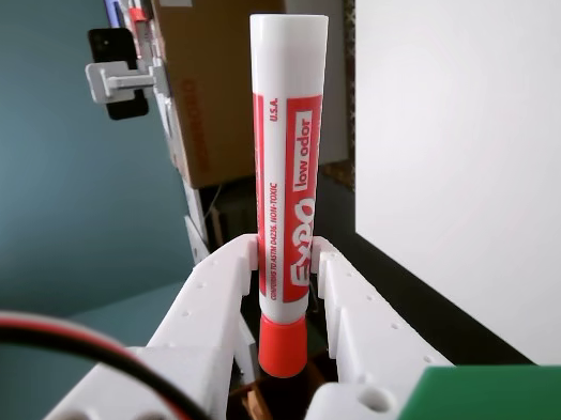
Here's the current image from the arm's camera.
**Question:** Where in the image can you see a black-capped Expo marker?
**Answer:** I'd need a view that shows the black-capped Expo marker, and this one doesn't.

**Question:** Which of the spot at pixel <180, 250> and the red marker at <288, 182> is the camera farther from? Use a full sentence.
**Answer:** Comparing the spot at pixel <180, 250> with the red marker at <288, 182>, the object at greater depth is the spot at pixel <180, 250>.

**Question:** Using depth, how far is the spot at pixel <163, 224> from the brown cardboard box at <221, 55>? Use feet. No need to be exact. Use a full sentence.
**Answer:** The Euclidean distance from the spot at pixel <163, 224> to the brown cardboard box at <221, 55> measures 11 feet.

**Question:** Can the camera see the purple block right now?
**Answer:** no

**Question:** Less than 0.75 feet between the lens and the spot at pixel <429, 76>?
**Answer:** no

